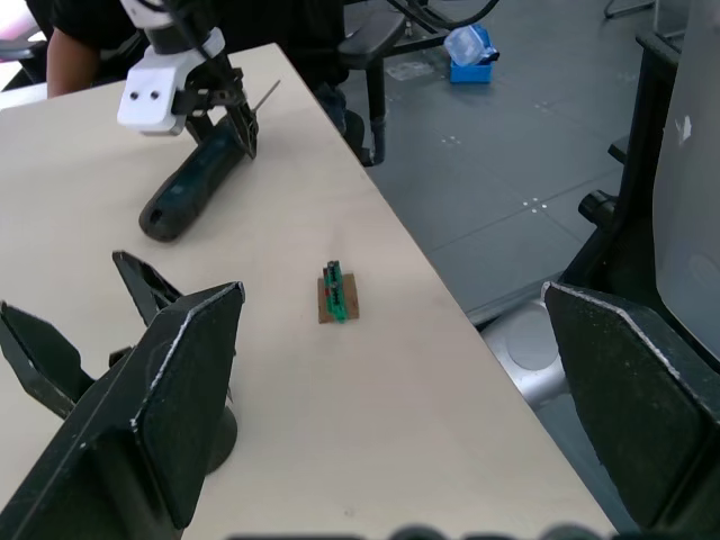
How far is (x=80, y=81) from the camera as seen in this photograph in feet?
2.75

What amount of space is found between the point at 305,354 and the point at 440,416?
93mm

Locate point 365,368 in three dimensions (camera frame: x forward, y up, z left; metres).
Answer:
(0.277, -0.063, -0.003)

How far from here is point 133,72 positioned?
353 millimetres

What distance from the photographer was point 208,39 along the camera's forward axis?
35.6cm

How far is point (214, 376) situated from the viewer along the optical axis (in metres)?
0.08

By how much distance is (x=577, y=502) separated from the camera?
21.4cm

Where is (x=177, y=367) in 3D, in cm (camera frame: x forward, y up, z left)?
(6.8, -1.5, 2.8)

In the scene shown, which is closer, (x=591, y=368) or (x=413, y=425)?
(x=591, y=368)

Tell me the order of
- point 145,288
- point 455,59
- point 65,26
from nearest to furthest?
point 145,288, point 65,26, point 455,59

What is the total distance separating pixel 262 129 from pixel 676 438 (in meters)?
0.48

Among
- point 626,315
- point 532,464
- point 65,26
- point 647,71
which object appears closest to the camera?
point 626,315

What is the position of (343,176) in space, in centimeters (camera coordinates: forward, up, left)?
(41.1, 8.5, 1.6)

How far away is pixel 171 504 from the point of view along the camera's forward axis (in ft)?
0.22

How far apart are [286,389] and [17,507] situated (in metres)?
0.22

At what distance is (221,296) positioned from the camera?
3.56 inches

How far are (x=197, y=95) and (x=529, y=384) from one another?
38.3cm

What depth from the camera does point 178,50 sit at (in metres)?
0.35

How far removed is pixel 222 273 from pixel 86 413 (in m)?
0.29

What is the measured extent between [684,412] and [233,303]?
0.08 m

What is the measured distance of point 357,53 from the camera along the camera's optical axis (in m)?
0.81

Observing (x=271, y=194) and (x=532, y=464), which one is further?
(x=271, y=194)

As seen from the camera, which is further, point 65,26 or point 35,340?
point 65,26
